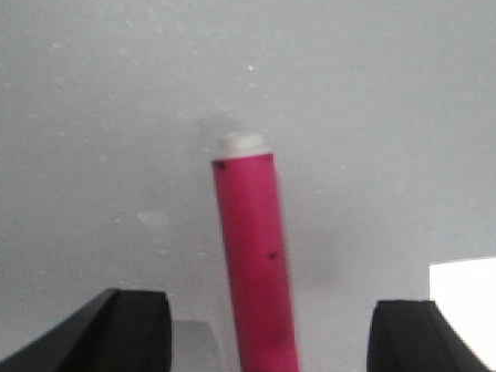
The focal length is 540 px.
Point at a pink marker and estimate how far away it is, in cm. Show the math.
Position in the image: (244, 167)
Edges: (235, 321), (292, 313)
Apparent size = √((292 − 235)² + (321 − 313)²) = 58 px
True size ≈ 1.5 cm
Depth = focal length × true size / apparent size = 540 × 1.5 / 58 = 14.0 cm
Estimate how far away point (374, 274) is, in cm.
14.8
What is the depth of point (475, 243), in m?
0.15
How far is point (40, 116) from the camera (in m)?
0.14
